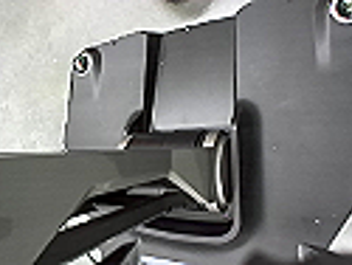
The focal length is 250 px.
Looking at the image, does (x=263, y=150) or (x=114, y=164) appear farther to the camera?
(x=263, y=150)

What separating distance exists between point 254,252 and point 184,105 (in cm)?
29.3

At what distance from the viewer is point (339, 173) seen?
0.345 metres

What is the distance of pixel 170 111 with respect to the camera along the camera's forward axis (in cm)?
53.3

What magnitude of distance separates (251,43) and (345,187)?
0.268 m

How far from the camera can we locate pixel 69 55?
104.5 cm

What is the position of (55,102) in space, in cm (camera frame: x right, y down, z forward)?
(-50.3, -12.4, 107.8)

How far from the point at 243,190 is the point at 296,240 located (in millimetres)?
99

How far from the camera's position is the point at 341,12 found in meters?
0.369

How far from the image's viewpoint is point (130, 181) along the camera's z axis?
218 mm

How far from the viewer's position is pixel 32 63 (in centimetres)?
115.3

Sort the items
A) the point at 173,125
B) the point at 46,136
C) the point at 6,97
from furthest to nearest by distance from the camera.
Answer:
the point at 6,97 → the point at 46,136 → the point at 173,125

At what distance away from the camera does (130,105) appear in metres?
0.539

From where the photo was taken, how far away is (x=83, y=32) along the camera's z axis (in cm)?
101.2

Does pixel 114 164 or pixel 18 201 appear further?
pixel 114 164

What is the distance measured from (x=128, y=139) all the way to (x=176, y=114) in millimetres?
134

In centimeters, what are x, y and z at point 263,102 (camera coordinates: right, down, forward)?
(14.1, -4.8, 40.6)
